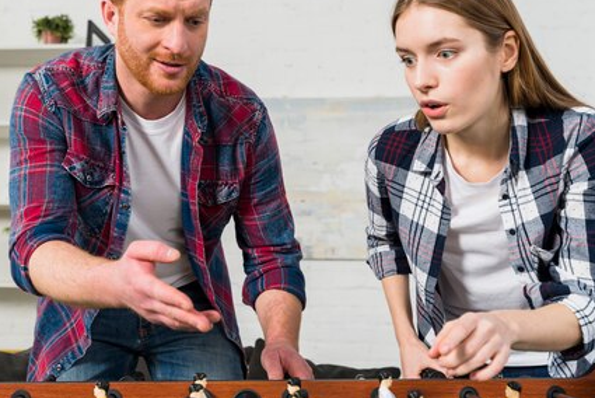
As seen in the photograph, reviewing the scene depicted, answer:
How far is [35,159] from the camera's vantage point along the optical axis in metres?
1.50

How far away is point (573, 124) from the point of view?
1.51 m

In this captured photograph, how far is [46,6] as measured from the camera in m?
3.75

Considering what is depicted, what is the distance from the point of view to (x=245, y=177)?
177 centimetres

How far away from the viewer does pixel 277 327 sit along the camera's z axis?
165 cm

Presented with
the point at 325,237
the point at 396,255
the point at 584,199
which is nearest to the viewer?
the point at 584,199

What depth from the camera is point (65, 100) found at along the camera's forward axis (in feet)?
5.12

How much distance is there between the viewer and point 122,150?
1.62m

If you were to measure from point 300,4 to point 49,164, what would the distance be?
7.91ft

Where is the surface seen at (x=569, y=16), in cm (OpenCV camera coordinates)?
(132, -89, 360)

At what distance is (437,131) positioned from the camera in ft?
4.92

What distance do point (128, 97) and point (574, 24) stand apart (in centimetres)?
268

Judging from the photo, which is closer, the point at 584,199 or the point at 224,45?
the point at 584,199

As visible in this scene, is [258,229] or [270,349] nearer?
[270,349]

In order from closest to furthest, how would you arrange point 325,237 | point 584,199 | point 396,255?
point 584,199 → point 396,255 → point 325,237

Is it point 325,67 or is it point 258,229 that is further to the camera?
point 325,67

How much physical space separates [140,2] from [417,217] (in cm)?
74

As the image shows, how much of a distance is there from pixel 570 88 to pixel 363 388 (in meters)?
2.88

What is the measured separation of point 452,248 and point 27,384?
3.01 ft

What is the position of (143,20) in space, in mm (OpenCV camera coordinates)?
(-319, -370, 1512)

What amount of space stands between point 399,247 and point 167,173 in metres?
0.57

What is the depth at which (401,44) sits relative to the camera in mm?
1484

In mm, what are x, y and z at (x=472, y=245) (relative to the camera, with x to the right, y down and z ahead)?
(372, 99, 1597)
